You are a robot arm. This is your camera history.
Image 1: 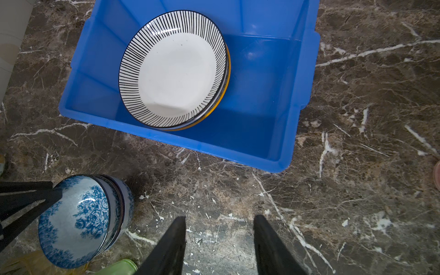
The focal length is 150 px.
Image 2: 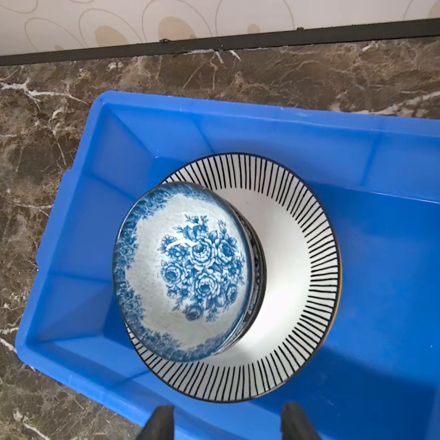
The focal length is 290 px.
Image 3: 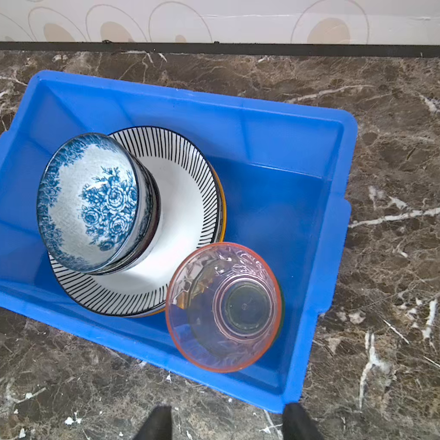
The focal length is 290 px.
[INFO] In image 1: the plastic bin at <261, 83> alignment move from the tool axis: right: 8.1 cm / up: 4.1 cm
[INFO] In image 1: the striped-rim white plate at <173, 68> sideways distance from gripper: left: 8.7 cm
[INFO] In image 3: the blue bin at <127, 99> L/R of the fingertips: left
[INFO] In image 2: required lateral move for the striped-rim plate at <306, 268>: right
